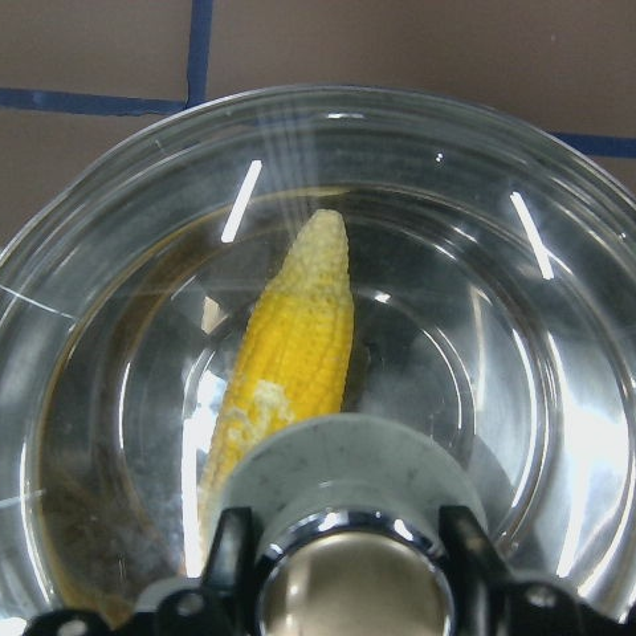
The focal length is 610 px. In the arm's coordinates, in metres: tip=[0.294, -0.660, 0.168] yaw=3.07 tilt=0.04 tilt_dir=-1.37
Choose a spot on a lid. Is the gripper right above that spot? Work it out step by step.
Lid: pixel (537, 327)
Spot straight below the gripper: (346, 543)
Gap right in the image ~ 0.082 m
Gap up in the image ~ 0.048 m
Image right, in the arm's axes = (cos(yaw), sin(yaw)) = (cos(3.07), sin(3.07)) = (-0.997, 0.072)
Image up, in the arm's axes = (-sin(yaw), cos(yaw)) = (-0.072, -0.997)
Move = gap right * image right + gap up * image up = 0.082 * (-0.997, 0.072) + 0.048 * (-0.072, -0.997) = (-0.085, -0.042) m
Goal = tip + move = (0.294, -0.660) + (-0.085, -0.042) = (0.209, -0.702) m
Length of the move = sqrt((-0.085)**2 + (-0.042)**2) = 0.095 m
Lined up (within 0.02 m)? 0.095 >= 0.02, so no
